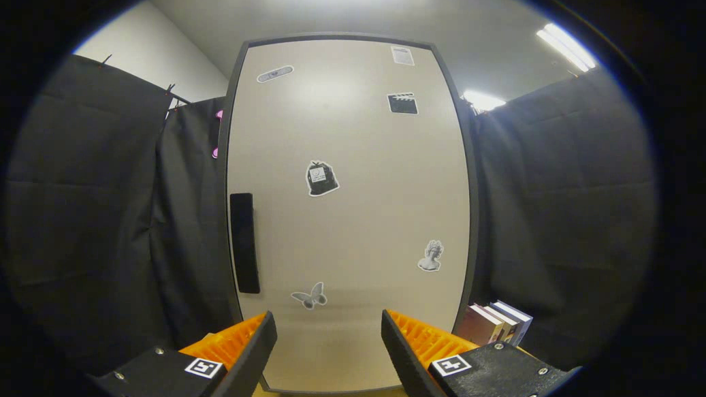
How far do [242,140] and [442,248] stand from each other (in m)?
0.325

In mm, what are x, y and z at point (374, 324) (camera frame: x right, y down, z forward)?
(36, 206, 265)

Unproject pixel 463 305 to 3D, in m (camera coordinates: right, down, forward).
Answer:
(0.186, 0.193, 0.282)

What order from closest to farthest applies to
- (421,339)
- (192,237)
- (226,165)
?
1. (421,339)
2. (226,165)
3. (192,237)

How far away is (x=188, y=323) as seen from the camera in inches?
26.94

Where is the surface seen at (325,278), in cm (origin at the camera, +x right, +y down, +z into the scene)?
(-3.5, 11.8, 26.4)

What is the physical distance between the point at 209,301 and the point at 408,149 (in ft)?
3.612

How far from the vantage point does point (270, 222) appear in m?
0.262

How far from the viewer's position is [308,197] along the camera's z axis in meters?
0.268

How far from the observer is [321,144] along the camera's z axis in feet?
0.897

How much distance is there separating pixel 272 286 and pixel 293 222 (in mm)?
105

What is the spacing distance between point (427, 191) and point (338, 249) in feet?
0.479

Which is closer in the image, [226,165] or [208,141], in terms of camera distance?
[226,165]

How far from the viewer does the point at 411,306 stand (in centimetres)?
27.2

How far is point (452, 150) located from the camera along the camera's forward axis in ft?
0.953

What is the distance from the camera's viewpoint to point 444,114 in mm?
293

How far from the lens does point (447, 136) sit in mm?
291

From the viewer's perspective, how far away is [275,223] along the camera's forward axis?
262 mm

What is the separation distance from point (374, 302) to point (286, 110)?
12.81 inches

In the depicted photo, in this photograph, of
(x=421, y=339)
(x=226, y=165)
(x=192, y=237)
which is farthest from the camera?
(x=192, y=237)

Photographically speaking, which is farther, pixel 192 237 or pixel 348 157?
pixel 192 237

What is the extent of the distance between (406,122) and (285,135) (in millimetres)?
167

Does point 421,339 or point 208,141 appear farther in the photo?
point 208,141
